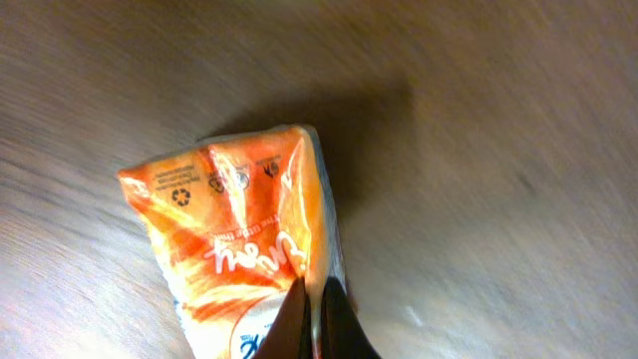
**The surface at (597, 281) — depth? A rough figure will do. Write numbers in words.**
eighty-eight millimetres

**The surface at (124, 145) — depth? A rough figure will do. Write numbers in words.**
one hundred fifteen millimetres

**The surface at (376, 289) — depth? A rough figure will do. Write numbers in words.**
one hundred six millimetres

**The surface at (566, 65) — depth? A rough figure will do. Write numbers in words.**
seventy-six millimetres

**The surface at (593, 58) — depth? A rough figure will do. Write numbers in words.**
seventy-four millimetres

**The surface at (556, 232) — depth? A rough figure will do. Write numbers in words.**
eighty-seven millimetres

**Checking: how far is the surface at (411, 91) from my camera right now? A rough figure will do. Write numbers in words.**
eighty-six millimetres

